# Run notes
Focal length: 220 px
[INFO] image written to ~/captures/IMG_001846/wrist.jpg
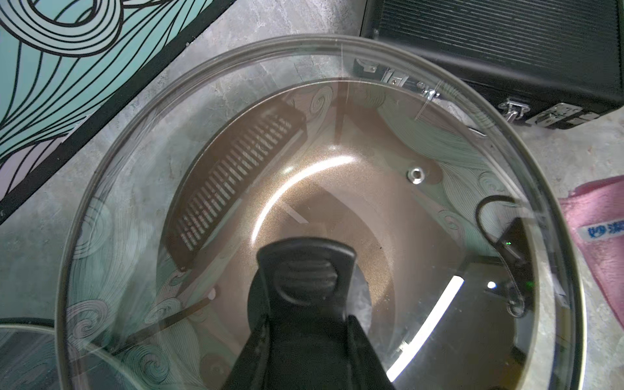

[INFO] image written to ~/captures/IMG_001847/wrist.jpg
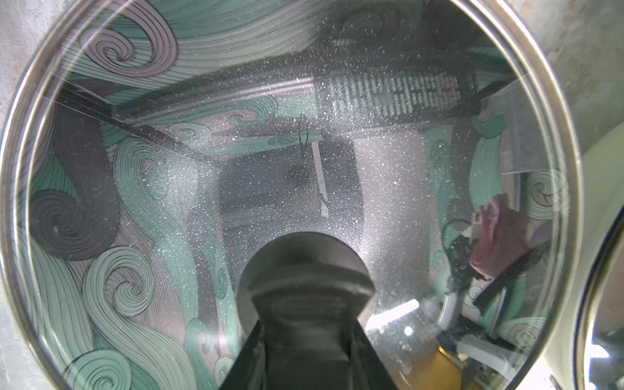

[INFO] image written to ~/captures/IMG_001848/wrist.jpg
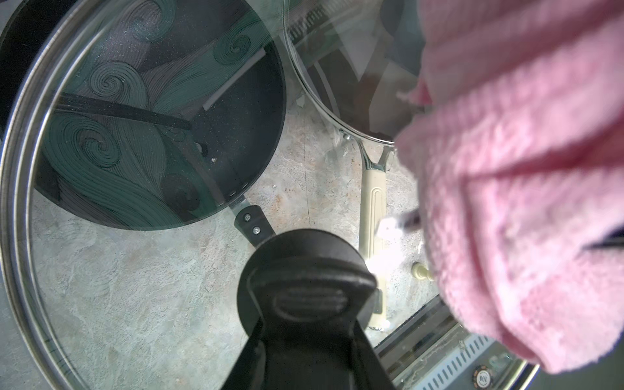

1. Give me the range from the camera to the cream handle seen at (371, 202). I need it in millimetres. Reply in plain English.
Its depth is about 268 mm.
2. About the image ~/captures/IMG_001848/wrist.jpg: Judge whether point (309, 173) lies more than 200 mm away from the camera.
yep
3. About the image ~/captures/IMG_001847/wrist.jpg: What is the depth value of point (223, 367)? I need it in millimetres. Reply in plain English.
About 189 mm from the camera.
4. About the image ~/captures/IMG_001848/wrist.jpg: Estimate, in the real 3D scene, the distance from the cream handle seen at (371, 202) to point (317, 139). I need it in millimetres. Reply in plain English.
Close to 152 mm.
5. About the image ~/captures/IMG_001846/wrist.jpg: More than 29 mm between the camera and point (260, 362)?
yep
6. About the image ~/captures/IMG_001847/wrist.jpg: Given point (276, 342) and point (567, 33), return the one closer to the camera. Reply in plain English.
That would be point (276, 342).
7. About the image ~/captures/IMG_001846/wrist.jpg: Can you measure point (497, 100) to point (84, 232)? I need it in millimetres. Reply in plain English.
Straight line: 426 mm.
